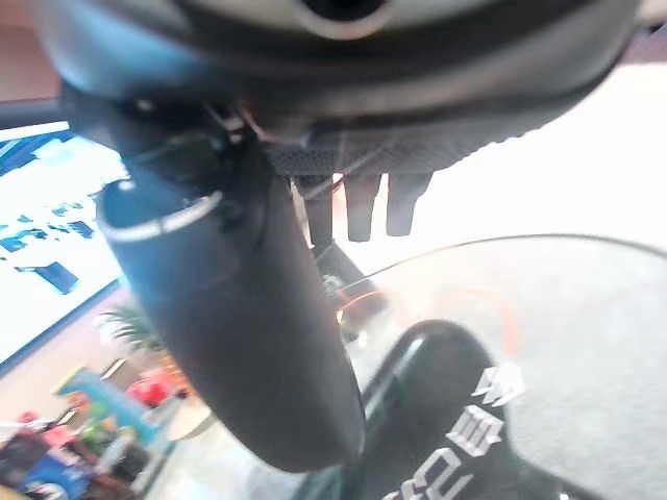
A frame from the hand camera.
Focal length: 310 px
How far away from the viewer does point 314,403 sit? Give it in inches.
2.9 inches
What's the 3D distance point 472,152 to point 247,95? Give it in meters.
0.045 meters
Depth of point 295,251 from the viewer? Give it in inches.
2.5 inches
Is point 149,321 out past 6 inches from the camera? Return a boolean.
False
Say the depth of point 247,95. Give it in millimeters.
48 millimeters
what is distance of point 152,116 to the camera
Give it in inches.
1.9 inches
